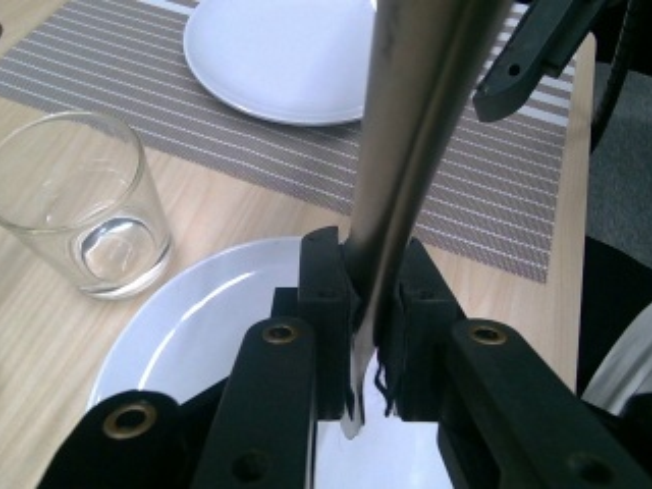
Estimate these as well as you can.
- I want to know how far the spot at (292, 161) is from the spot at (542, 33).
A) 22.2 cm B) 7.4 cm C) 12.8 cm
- A
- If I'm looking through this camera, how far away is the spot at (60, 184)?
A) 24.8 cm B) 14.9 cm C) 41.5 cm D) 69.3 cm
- A
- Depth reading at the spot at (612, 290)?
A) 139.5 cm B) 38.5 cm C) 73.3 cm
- B
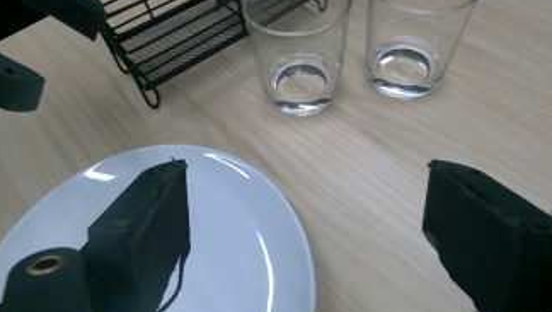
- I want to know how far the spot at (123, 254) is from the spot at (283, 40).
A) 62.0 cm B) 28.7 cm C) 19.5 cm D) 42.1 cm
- C
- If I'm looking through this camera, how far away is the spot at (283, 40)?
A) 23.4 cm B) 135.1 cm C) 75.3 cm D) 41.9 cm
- A
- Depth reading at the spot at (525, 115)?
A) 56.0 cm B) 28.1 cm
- B
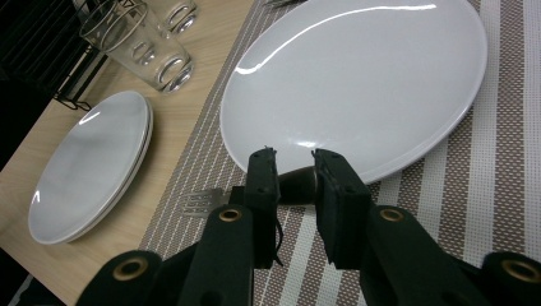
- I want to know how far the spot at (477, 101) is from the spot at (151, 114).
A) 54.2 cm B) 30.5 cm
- B
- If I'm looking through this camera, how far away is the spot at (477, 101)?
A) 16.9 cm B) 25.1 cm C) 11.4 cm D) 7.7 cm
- A
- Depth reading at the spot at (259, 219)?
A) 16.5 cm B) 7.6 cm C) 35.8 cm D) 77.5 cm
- B
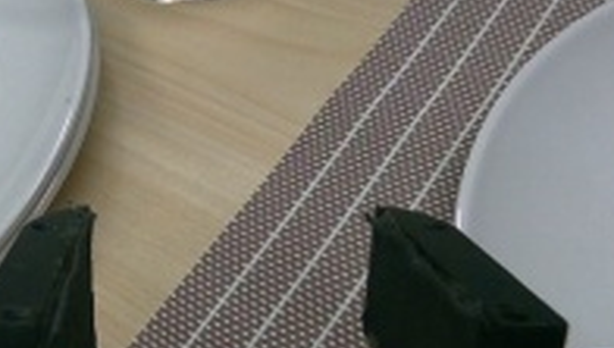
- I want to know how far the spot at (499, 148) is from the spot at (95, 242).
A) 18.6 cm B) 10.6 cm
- B
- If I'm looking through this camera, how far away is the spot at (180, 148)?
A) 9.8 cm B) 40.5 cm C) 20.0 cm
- C
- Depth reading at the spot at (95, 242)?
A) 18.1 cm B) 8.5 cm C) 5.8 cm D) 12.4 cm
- A
